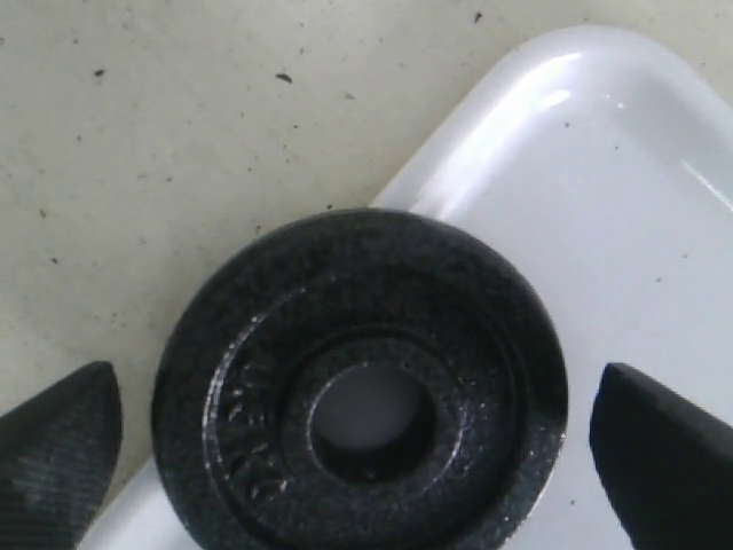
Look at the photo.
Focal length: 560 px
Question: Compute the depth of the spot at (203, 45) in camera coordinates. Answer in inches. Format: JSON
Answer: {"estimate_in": 5.2}

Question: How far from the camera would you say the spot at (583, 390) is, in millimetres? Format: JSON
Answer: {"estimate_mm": 145}

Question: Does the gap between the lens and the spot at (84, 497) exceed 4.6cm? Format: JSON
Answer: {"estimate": true}

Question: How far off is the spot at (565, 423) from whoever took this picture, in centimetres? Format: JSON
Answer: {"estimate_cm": 12.8}

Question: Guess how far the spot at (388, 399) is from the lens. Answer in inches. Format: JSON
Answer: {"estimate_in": 5.1}

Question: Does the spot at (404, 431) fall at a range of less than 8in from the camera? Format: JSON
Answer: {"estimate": true}

